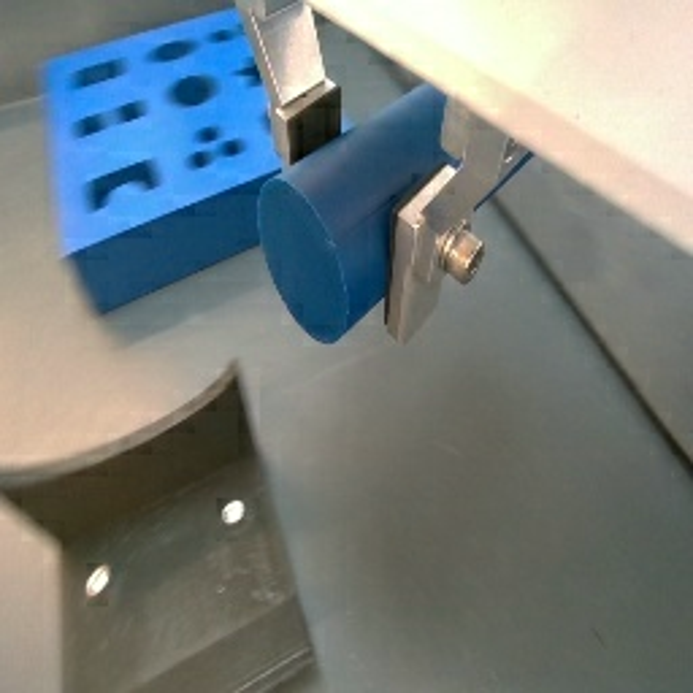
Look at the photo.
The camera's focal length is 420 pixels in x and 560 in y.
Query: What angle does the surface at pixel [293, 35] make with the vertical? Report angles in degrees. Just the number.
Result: 26
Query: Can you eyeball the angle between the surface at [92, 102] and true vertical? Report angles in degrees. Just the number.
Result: 89
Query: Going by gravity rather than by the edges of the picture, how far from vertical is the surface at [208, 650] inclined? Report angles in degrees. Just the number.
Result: 70
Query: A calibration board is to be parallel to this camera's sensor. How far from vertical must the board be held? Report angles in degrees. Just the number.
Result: 53
